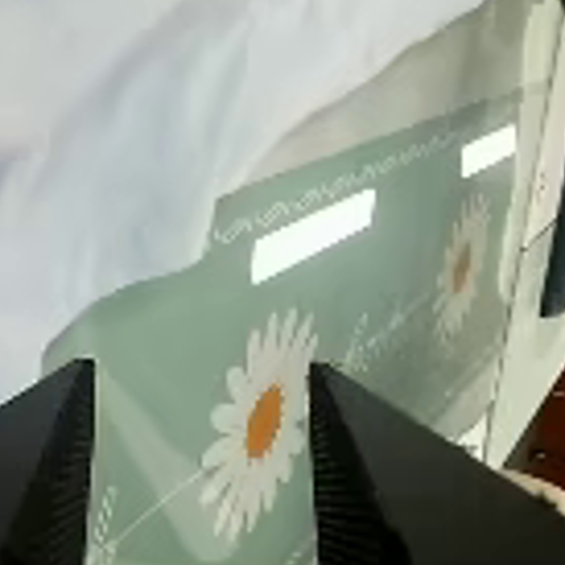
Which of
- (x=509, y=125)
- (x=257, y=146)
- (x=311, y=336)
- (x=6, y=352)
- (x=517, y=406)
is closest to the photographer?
(x=6, y=352)

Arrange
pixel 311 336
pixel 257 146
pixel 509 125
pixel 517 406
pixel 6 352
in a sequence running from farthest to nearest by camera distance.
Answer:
pixel 517 406 > pixel 509 125 > pixel 311 336 > pixel 257 146 > pixel 6 352

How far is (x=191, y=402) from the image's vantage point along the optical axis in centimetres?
43.6

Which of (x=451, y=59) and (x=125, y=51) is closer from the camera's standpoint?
(x=125, y=51)

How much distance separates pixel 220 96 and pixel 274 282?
119 millimetres

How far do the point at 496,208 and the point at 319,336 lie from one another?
0.335m

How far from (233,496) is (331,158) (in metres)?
0.178

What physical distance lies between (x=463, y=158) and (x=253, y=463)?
31.1cm

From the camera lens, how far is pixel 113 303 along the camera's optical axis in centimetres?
36.3

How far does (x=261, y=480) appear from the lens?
0.525 m

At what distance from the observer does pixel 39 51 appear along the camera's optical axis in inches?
11.46

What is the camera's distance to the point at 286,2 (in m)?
0.419

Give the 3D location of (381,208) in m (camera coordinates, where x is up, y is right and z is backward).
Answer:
(0.044, 0.058, -0.590)

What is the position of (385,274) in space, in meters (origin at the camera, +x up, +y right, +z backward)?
(0.005, 0.064, -0.624)

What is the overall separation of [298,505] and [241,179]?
233 mm

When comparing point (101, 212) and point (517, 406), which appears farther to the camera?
point (517, 406)

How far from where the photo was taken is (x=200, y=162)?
0.391 metres

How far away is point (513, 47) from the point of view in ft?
2.498

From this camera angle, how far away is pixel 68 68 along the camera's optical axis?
30.5 cm

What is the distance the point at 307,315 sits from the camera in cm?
52.8

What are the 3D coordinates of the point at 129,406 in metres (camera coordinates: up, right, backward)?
(-0.049, -0.060, -0.392)

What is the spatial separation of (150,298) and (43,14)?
0.131 metres

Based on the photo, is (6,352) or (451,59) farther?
(451,59)
